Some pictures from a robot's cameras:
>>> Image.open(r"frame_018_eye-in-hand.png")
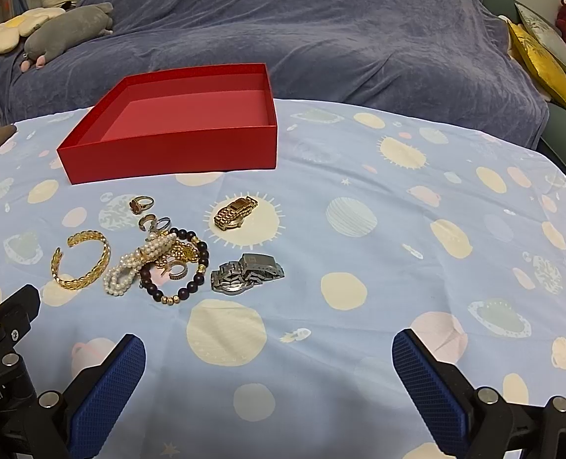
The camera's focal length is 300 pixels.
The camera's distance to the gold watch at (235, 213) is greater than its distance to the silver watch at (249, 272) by 1.5 inches.
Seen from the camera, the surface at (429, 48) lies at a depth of 34.0 inches.
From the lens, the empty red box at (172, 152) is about 11.1 inches away.
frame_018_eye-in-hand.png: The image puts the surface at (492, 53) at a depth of 35.0 inches.
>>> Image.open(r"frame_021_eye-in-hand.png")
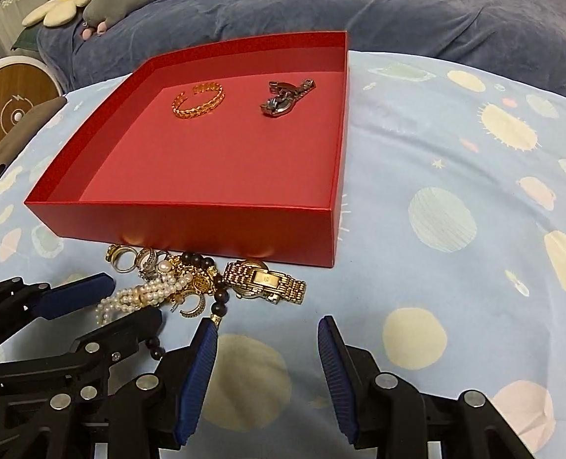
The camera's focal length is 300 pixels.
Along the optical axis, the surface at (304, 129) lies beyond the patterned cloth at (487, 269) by 3.7 inches.
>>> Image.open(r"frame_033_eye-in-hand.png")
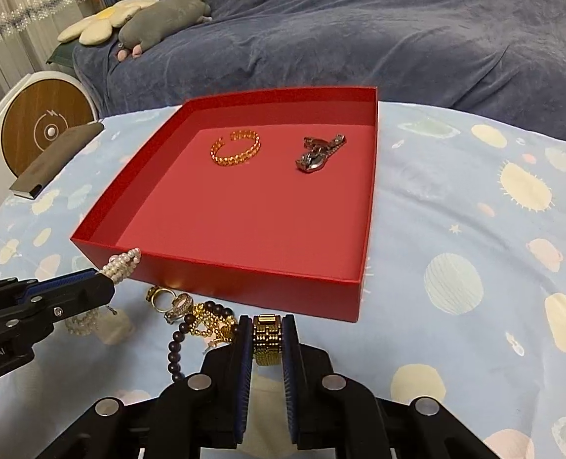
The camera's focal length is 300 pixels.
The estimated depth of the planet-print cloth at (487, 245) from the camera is 7.8 inches.
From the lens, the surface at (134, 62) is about 37.5 inches away.
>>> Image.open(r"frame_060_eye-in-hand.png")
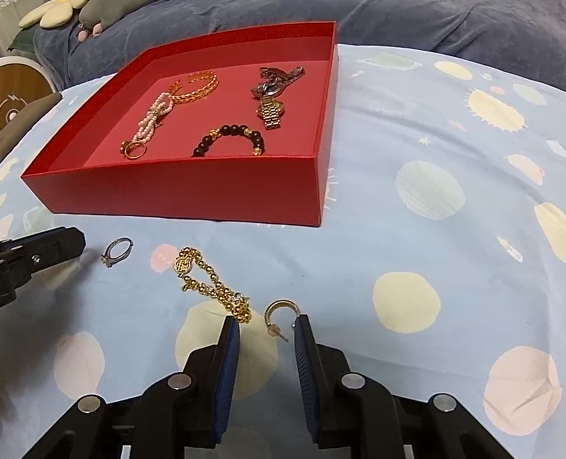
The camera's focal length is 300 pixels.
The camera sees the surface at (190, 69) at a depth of 13.2 inches.
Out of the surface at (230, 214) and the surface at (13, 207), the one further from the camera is the surface at (13, 207).
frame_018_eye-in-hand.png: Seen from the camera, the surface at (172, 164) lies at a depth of 11.5 inches.
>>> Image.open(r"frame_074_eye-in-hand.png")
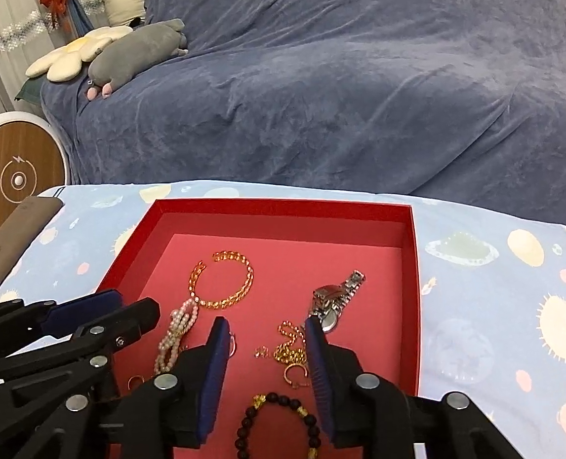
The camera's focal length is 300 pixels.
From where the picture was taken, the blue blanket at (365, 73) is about 24.4 inches away.
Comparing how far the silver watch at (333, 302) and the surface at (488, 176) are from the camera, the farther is the surface at (488, 176).
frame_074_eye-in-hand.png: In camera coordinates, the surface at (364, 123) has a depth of 25.6 inches.
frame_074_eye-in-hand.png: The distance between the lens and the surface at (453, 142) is 23.4 inches.
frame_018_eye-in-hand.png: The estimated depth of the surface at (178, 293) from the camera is 8.1 inches.
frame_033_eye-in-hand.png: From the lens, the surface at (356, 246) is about 8.7 inches away.
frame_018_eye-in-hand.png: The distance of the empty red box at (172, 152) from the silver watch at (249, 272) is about 5.9 inches.
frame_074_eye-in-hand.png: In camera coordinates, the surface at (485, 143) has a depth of 22.4 inches.
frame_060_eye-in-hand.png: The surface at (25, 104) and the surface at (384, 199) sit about 51.8 inches from each other.
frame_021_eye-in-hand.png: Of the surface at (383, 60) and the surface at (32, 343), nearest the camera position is the surface at (32, 343).
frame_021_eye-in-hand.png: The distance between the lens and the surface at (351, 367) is 3.3 inches.
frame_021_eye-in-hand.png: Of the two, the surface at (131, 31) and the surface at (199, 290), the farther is the surface at (131, 31).
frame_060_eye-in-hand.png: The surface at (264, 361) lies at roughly 5.0 inches from the camera.
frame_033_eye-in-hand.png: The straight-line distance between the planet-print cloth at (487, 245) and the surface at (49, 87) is 53.7 inches.
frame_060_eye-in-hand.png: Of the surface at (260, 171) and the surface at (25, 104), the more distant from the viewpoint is the surface at (25, 104).
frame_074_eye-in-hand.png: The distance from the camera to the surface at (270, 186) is 14.1 inches.
